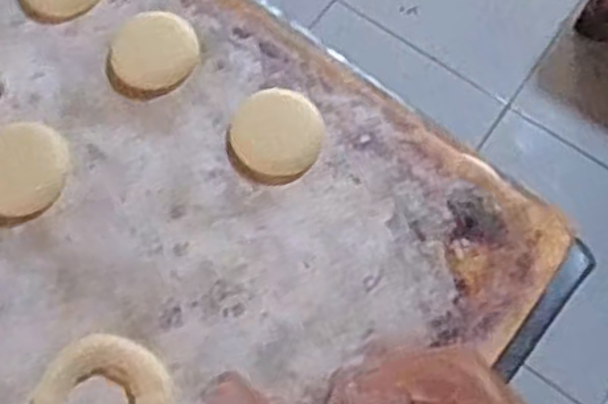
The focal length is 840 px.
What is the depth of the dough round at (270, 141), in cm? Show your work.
Opposite edges: (227, 136), (325, 136)
Physical span ≈ 6.2 cm
Apparent span = 325 - 227 = 98 px
Depth = focal length × physical span / apparent span = 840 × 6.2 / 98 = 53.1 cm
